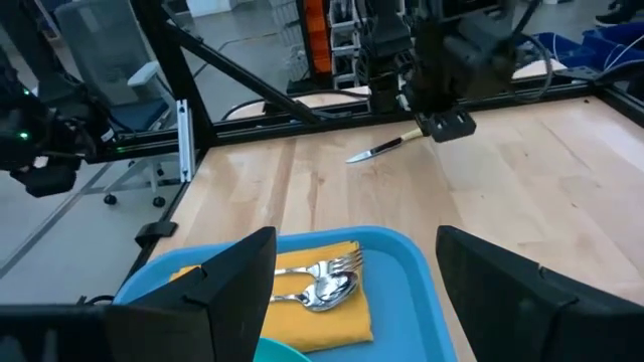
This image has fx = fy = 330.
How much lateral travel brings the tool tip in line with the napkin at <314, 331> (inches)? 0.8 inches to the left.
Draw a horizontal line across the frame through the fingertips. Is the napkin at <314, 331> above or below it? Below.
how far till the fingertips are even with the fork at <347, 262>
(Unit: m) 0.207 meters.
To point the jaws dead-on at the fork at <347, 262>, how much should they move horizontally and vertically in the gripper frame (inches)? 0.6 inches to the right, 6.0 inches down.
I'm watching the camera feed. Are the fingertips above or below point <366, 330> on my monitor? Above.
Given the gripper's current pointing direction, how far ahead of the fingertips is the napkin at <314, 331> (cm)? 14.5 centimeters.
